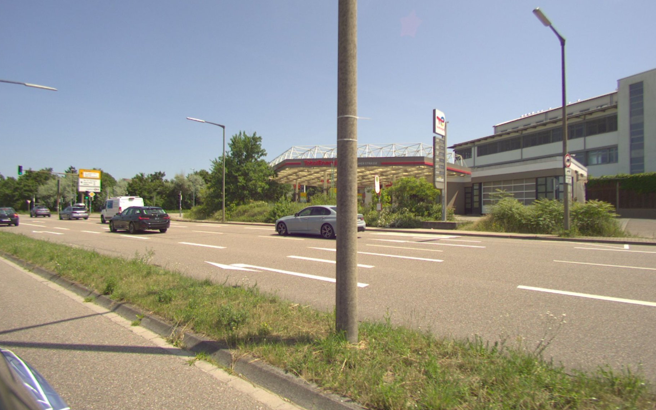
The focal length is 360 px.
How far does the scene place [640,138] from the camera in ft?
151

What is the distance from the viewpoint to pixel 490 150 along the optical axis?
6597 centimetres

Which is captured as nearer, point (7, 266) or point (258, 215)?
point (7, 266)

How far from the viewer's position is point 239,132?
134ft

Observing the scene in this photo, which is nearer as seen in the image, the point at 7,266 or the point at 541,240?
the point at 7,266

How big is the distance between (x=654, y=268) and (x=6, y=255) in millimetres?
17110

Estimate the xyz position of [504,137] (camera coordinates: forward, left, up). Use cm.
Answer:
(6317, -3058, 1148)

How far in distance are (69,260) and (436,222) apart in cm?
1798

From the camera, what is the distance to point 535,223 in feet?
58.1

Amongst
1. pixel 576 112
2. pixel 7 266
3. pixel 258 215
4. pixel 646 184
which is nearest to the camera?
pixel 7 266

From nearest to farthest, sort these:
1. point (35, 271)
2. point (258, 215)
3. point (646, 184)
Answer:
point (35, 271) → point (258, 215) → point (646, 184)

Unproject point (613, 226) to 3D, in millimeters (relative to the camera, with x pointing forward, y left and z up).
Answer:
(16049, -12442, -887)

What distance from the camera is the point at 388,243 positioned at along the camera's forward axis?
44.2ft

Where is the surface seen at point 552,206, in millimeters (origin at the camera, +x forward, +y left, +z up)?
(18197, -11179, -78)

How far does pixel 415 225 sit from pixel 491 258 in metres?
12.4

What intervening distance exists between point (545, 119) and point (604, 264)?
63211 millimetres

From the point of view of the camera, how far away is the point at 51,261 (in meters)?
8.59

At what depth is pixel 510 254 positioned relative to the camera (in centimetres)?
1027

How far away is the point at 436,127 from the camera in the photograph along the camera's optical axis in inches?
848

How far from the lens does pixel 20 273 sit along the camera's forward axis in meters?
8.10

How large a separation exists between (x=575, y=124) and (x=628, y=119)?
25.0 ft

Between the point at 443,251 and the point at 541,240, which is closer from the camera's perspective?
the point at 443,251

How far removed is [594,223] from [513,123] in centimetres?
5843
